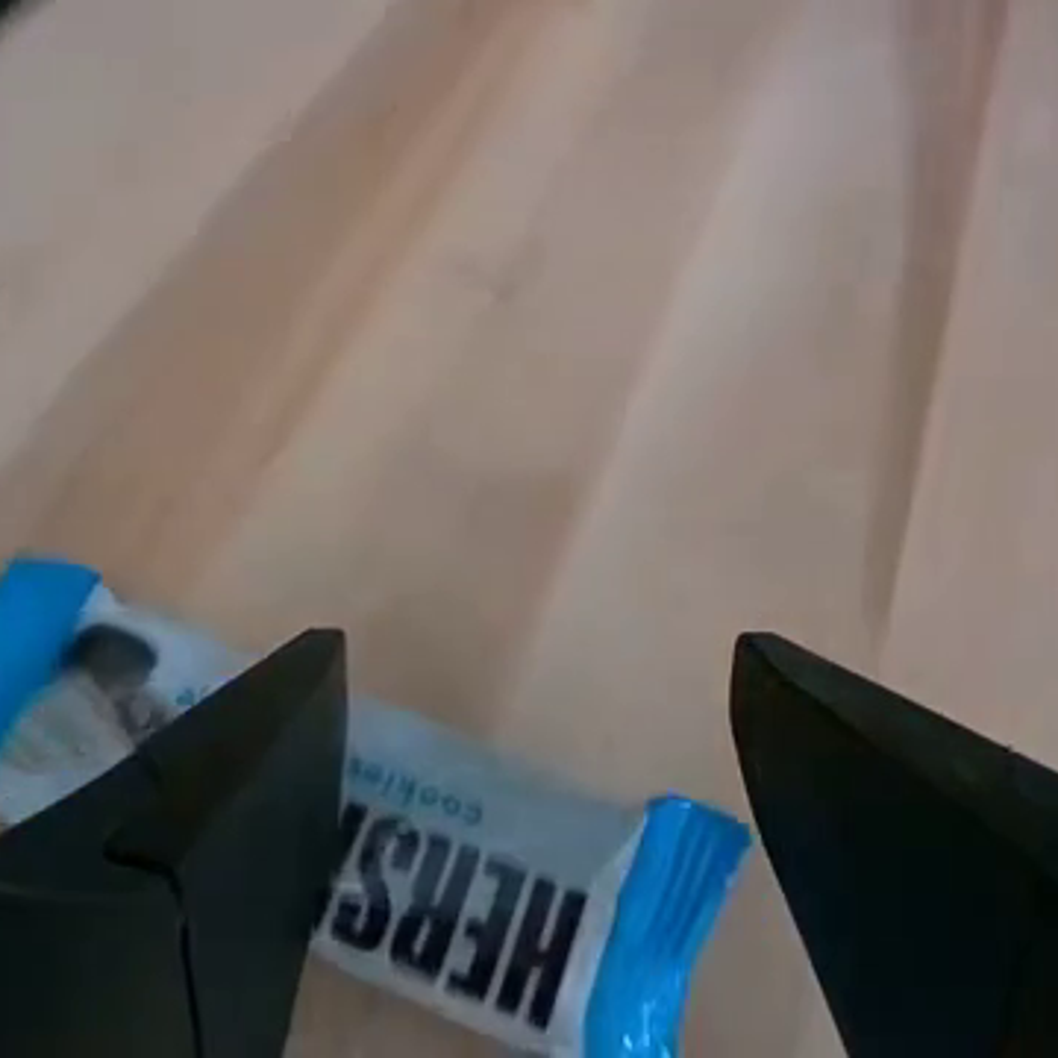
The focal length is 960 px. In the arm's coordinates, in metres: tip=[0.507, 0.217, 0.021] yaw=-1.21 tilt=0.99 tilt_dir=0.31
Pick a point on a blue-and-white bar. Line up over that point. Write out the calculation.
Blue-and-white bar: pixel (456, 894)
Going straight down, the gripper lands at: (547, 738)
Error right in the image ~ -0.012 m
Error up in the image ~ -0.022 m
Image right, in the arm's axes = (cos(yaw), sin(yaw)) = (cos(-1.21), sin(-1.21)) = (0.353, -0.936)
Image up, in the arm's axes = (-sin(yaw), cos(yaw)) = (0.936, 0.353)
Move = error right * image right + error up * image up = -0.012 * (0.353, -0.936) + (-0.022) * (0.936, 0.353) = (-0.025, 0.003) m
Target = tip + move = (0.507, 0.217) + (-0.025, 0.003) = (0.482, 0.220) m
Distance to move = sqrt((-0.025)**2 + 0.003**2) = 0.025 m
Lined up before moving (within 0.02 m)? 0.025 >= 0.02, so no
